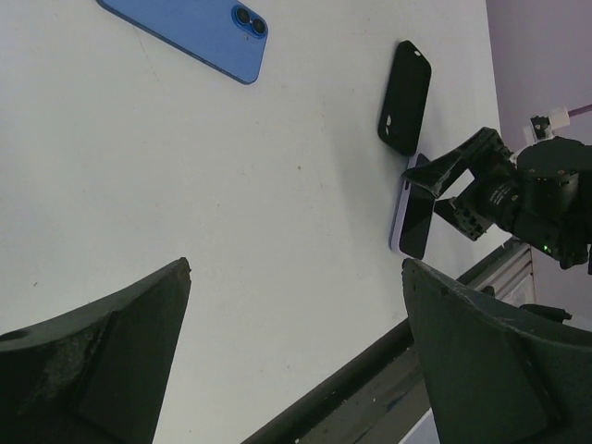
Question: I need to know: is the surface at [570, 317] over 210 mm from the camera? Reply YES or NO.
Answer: YES

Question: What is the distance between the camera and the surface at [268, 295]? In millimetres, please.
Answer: 373 mm

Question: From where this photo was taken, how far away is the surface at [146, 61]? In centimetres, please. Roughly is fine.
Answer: 29 cm

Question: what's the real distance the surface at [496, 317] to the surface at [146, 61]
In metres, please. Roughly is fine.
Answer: 0.31 m

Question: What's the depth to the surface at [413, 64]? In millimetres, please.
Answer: 512 mm

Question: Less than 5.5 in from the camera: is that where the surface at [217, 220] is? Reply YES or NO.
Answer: NO

